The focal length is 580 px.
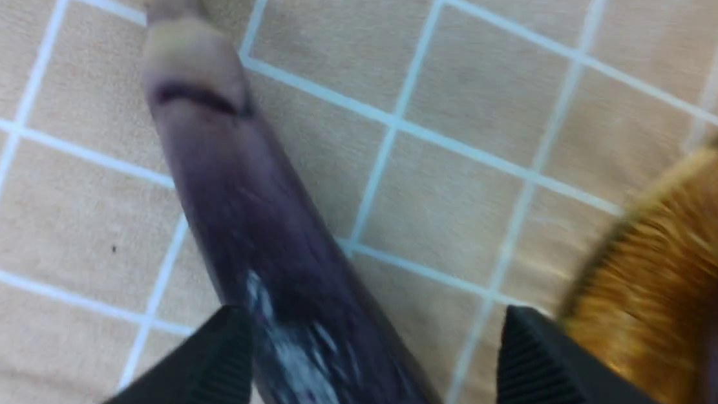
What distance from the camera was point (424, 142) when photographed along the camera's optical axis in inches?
7.54

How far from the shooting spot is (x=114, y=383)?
0.179 metres

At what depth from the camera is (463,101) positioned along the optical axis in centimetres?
19.3

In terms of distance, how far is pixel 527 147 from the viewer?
0.199 m

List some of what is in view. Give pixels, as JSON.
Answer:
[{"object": "loose eggplant", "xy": [258, 234]}]

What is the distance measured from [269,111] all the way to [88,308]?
80 mm

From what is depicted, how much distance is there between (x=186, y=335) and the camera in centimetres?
18.2

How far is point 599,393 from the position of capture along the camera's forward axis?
83 millimetres

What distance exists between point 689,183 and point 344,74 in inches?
5.04

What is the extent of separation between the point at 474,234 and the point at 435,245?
0.014 metres

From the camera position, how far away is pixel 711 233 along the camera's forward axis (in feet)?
0.695

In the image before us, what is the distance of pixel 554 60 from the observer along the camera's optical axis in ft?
0.648

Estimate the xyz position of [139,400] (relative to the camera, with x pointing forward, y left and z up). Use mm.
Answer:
(80, 30, -27)

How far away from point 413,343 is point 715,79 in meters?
0.146

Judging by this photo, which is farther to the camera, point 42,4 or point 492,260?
point 492,260

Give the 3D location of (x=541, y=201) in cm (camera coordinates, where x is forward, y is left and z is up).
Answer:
(20.3, -6.4, 0.0)

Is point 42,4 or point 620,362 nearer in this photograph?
point 42,4

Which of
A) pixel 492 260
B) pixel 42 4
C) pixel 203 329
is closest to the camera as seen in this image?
pixel 203 329
